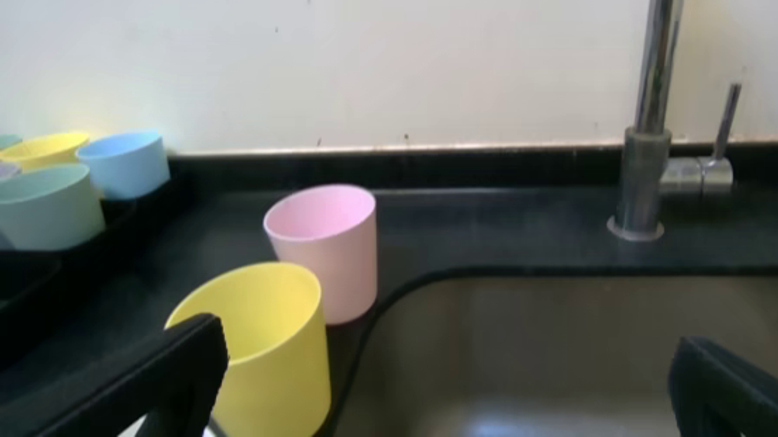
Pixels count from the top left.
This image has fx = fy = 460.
Prompt: To aim the TCP right at the yellow cup at (273,402), is that up or down in the image?
Response: down

Prompt: How much approach distance remains between the fingertips and the faucet (centimetres)?
Response: 28.4

Prompt: Do I correct left or right to get aligned with the faucet?
Response: right

Prompt: What is the distance between the camera and the yellow cup at (273,402) (centimetres)?
Response: 22.2

Prompt: The yellow cup at (273,402) is on the left or the right of the end effector?
Response: left

